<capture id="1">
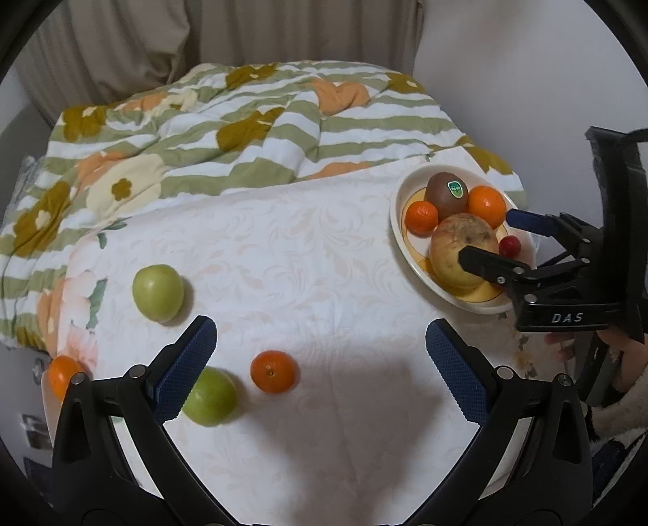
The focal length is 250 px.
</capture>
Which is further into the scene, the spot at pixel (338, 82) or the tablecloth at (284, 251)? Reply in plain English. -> Ranking the spot at pixel (338, 82) and the tablecloth at (284, 251) by depth, the farther comes out as the spot at pixel (338, 82).
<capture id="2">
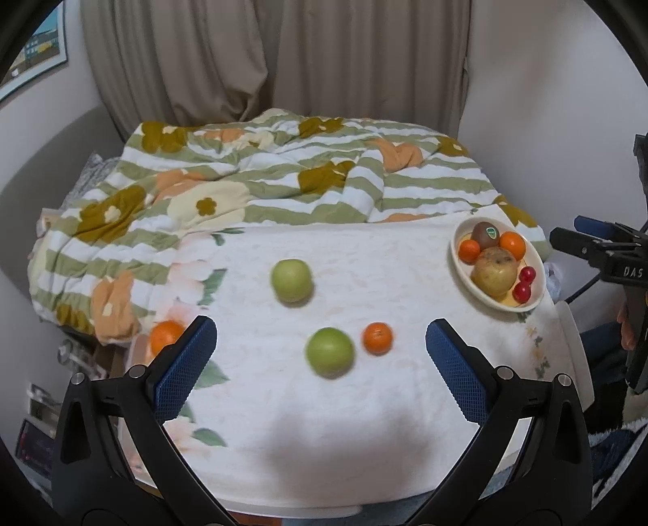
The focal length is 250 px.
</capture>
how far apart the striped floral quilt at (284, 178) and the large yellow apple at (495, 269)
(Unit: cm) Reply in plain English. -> The direct distance between the striped floral quilt at (284, 178) and the large yellow apple at (495, 269) works out to 68.2cm.
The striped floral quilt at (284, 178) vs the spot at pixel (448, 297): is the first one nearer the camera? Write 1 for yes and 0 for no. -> 0
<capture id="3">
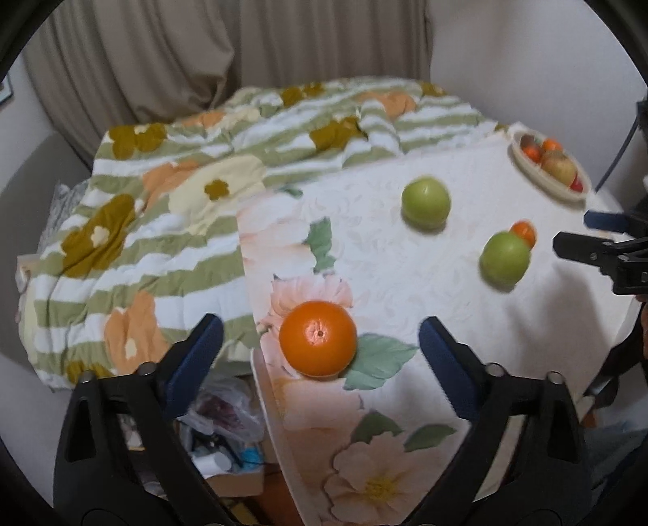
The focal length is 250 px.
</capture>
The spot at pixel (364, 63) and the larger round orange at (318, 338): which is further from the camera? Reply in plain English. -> Of the spot at pixel (364, 63) and the larger round orange at (318, 338), the one with the larger depth is the spot at pixel (364, 63).
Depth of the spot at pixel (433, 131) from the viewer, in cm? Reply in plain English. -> The camera's distance to the spot at pixel (433, 131) comes out to 74.3cm.
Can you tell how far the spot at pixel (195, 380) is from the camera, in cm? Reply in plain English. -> Measured from the camera, the spot at pixel (195, 380) is 7.6cm away.
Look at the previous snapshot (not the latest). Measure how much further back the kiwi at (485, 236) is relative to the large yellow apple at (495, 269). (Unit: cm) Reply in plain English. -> Relative to the camera, the kiwi at (485, 236) is deeper than the large yellow apple at (495, 269) by 6.6cm.
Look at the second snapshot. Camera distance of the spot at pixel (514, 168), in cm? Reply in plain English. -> As far as I can tell, the spot at pixel (514, 168) is 81.4cm from the camera.
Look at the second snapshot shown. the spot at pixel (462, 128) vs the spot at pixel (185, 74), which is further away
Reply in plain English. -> For the spot at pixel (462, 128) versus the spot at pixel (185, 74), the deeper object is the spot at pixel (462, 128).
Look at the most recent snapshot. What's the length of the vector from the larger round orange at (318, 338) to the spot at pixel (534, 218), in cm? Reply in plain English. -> The larger round orange at (318, 338) and the spot at pixel (534, 218) are 33.5cm apart.
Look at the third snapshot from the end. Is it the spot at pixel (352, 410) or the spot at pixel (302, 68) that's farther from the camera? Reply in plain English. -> Checking the spot at pixel (352, 410) against the spot at pixel (302, 68), the farther from the camera turns out to be the spot at pixel (302, 68).
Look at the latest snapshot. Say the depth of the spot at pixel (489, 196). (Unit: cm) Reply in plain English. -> The camera is separated from the spot at pixel (489, 196) by 28.6cm.
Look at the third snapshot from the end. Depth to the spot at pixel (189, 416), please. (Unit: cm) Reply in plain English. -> The estimated depth of the spot at pixel (189, 416) from the camera is 13.8cm.
